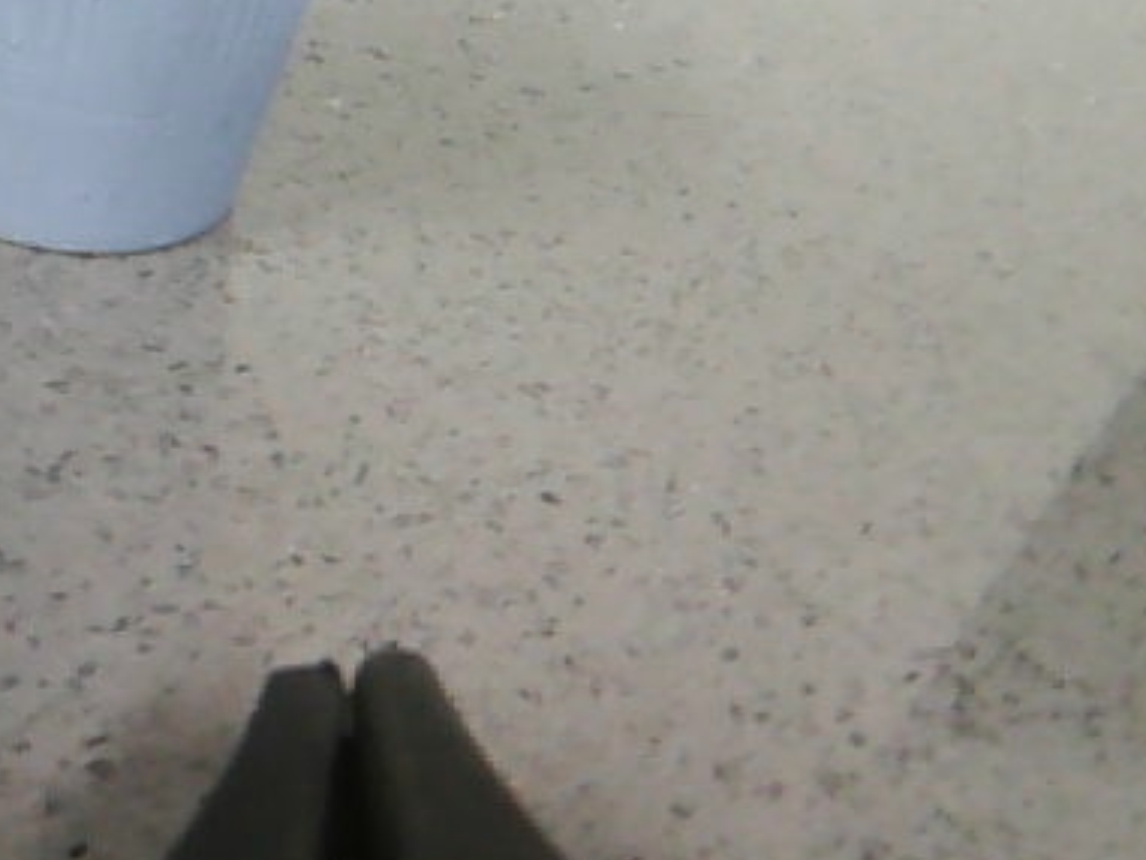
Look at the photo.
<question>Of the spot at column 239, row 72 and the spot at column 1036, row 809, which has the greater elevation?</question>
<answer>the spot at column 239, row 72</answer>
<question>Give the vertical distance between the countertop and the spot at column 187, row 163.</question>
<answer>about 0.6 inches</answer>
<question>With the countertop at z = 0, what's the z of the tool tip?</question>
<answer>about 1.2 inches</answer>
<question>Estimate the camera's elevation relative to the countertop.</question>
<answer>about 4.8 inches</answer>
